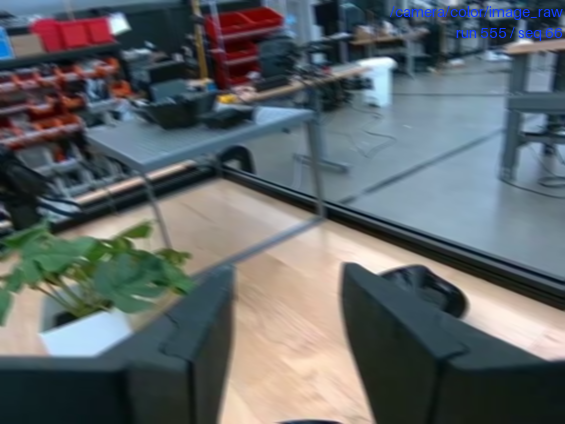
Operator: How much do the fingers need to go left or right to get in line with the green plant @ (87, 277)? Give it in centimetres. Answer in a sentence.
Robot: The lateral shift required before the jaws line up with the green plant @ (87, 277) is 14.2 centimetres left.
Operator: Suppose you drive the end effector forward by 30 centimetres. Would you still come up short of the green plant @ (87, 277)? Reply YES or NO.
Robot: NO
